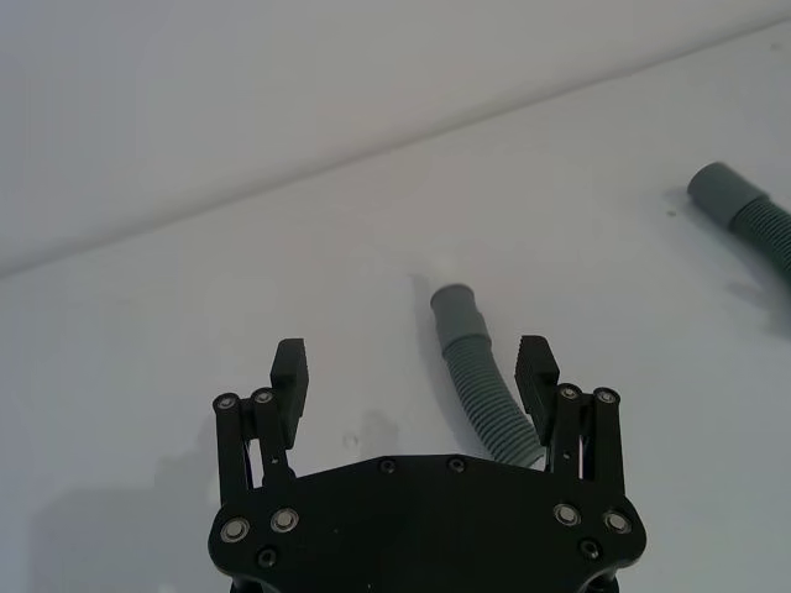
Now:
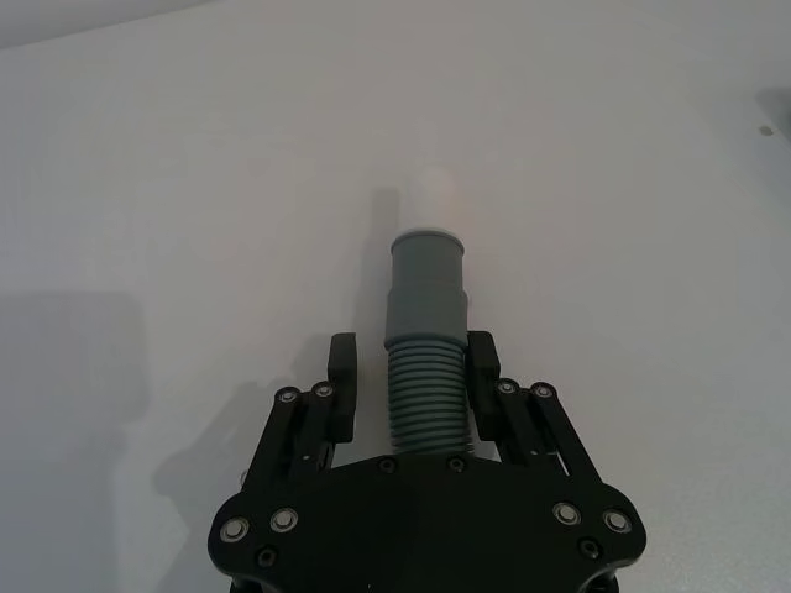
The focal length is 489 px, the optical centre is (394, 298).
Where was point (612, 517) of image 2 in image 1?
on the gripper
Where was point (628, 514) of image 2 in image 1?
on the gripper
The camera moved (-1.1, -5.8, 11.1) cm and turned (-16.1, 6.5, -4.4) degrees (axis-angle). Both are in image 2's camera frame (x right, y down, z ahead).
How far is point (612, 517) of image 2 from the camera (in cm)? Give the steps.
Same point in image 1: it moves with the camera, so can't triangulate
Estimated depth: about 10.6 cm
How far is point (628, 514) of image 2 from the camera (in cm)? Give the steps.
Same point in image 1: it moves with the camera, so can't triangulate
Estimated depth: about 10.6 cm
